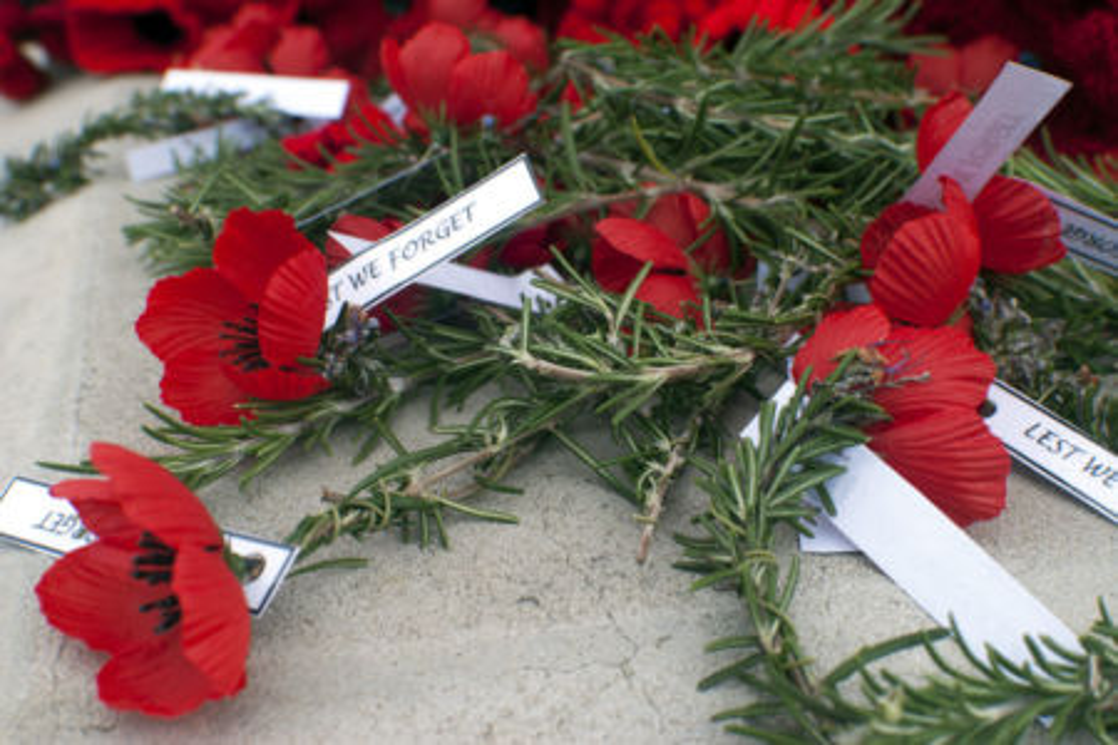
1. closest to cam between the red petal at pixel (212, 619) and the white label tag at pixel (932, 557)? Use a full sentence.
Between the red petal at pixel (212, 619) and the white label tag at pixel (932, 557), the one closer to the camera is the red petal.
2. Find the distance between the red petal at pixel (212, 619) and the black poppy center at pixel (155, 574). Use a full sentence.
The red petal at pixel (212, 619) and the black poppy center at pixel (155, 574) sit about 3.2cm from each other.
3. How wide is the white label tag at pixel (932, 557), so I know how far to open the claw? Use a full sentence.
Width-wise, the white label tag at pixel (932, 557) comes in at 2.2cm.
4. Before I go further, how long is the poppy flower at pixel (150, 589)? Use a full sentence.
At its longest, the poppy flower at pixel (150, 589) measures roughly 7.1cm.
